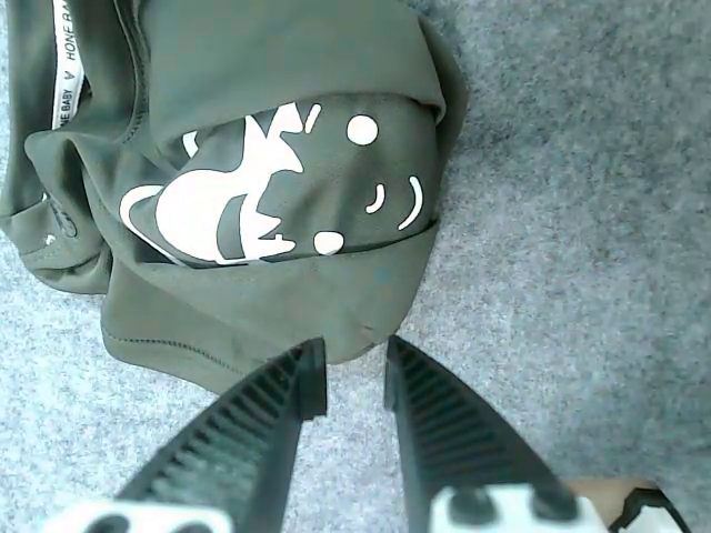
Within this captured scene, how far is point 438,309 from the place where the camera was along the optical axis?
0.221 metres

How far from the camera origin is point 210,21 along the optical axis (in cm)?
17.5

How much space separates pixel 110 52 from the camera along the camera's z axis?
0.196 metres

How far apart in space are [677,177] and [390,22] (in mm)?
128

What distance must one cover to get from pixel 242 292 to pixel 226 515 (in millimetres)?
118

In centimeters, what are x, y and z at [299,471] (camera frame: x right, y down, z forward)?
(-2.7, 10.0, 24.7)

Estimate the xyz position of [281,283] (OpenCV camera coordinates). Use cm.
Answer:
(-2.7, 0.6, 18.6)

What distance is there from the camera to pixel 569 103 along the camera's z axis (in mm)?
197

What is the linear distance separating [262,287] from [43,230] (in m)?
0.109

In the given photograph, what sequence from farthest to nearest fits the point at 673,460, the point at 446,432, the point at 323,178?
the point at 673,460, the point at 323,178, the point at 446,432

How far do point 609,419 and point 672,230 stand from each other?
0.280ft

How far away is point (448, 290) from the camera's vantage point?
21.9cm

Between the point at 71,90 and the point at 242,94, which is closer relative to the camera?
the point at 242,94

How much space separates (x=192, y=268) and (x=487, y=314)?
4.88 inches

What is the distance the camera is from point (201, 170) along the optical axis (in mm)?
178

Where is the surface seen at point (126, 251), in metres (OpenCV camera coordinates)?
(-0.084, -0.006, 0.186)

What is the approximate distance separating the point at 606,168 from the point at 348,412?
0.506ft

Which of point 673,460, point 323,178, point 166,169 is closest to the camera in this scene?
point 323,178

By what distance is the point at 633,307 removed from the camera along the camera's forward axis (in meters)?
0.212

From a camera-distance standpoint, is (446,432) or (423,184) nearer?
(446,432)

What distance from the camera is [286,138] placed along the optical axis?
0.170m

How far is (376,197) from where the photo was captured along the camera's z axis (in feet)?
0.577

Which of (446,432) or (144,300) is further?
(144,300)
